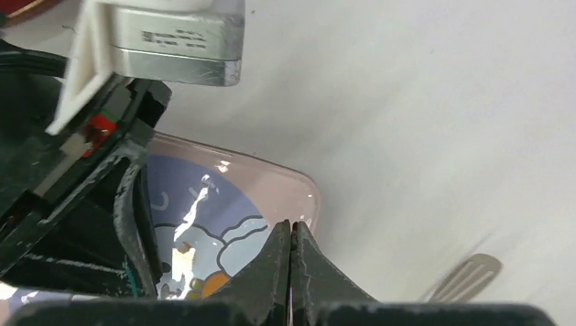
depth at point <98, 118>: 6 inches
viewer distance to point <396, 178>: 12 inches
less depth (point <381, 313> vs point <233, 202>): point <381, 313>
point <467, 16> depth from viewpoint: 13 inches
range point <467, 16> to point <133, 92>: 11 inches
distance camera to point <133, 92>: 6 inches
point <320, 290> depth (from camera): 3 inches
